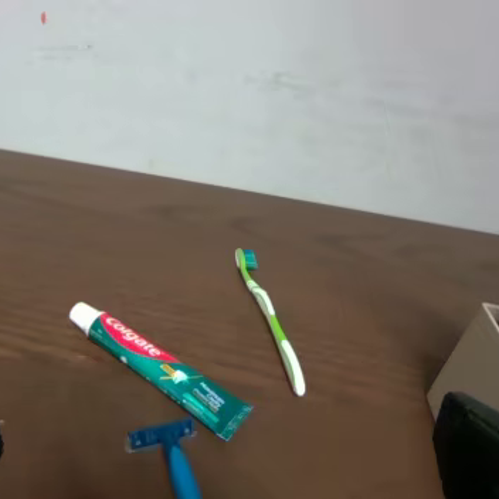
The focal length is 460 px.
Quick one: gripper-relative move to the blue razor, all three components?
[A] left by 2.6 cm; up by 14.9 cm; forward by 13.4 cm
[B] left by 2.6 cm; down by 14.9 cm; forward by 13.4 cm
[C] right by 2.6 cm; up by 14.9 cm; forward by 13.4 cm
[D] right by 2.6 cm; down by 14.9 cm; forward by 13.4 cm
B
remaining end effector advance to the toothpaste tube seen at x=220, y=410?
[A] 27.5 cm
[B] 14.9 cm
B
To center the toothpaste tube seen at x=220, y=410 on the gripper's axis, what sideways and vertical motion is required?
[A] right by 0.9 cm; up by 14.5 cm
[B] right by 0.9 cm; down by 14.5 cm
B
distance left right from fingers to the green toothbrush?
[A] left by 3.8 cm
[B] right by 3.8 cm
B
